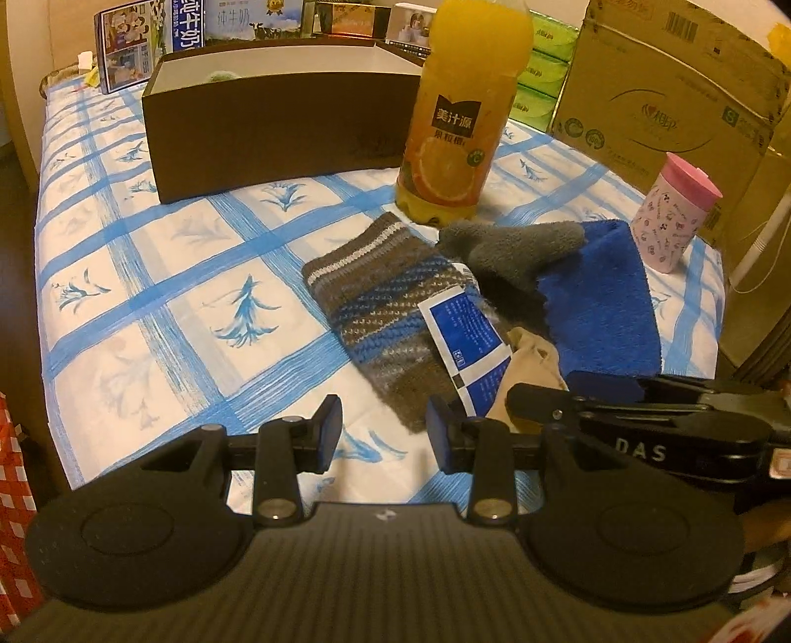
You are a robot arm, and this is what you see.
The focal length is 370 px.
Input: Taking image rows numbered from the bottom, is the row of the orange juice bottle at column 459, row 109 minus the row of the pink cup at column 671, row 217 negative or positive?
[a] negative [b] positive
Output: b
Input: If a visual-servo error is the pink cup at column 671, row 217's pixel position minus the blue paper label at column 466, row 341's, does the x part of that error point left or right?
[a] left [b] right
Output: b
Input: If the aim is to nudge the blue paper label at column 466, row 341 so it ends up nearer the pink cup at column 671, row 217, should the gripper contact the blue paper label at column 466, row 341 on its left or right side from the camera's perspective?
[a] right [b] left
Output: b
